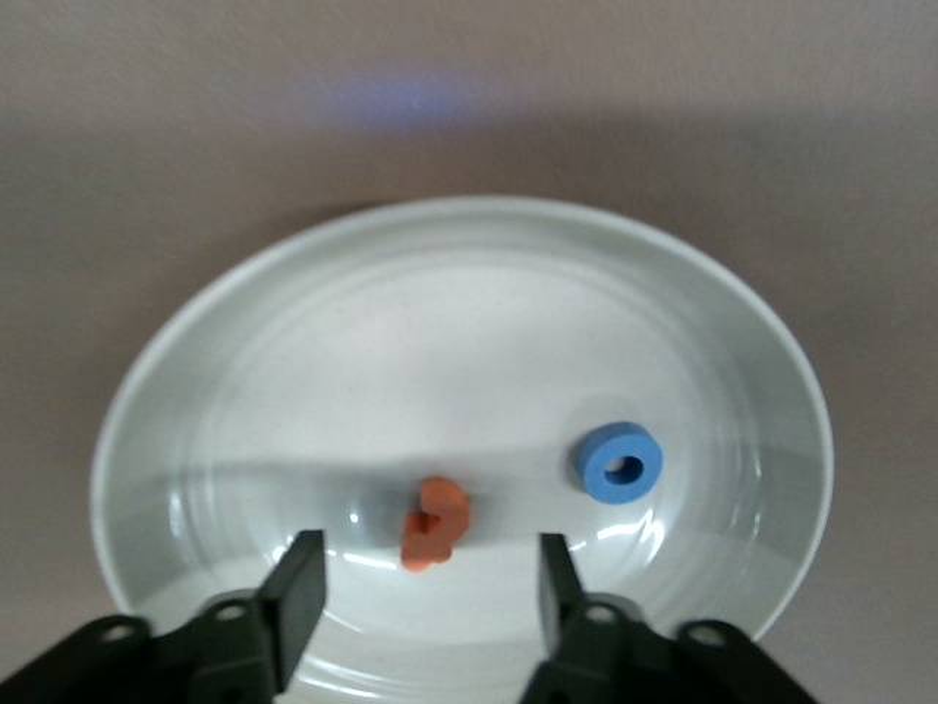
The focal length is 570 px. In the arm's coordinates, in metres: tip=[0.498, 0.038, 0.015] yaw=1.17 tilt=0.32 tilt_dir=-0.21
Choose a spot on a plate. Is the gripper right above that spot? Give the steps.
Plate: pixel (450, 338)
Where the gripper would land: (435, 547)
Offset right in the image ≈ 0.007 m
Offset up in the image ≈ 0.064 m
Image right, in the arm's axes = (cos(yaw), sin(yaw)) = (cos(1.17), sin(1.17)) = (0.390, 0.921)
Image up, in the arm's axes = (-sin(yaw), cos(yaw)) = (-0.921, 0.390)
Move = offset right * image right + offset up * image up = 0.007 * (0.390, 0.921) + 0.064 * (-0.921, 0.390) = (-0.056, 0.031) m
Target = tip + move = (0.498, 0.038) + (-0.056, 0.031) = (0.442, 0.069) m
Distance to move = sqrt((-0.056)^2 + 0.031^2) = 0.064 m
Lined up (within 0.02 m)? 0.064 >= 0.02, so no
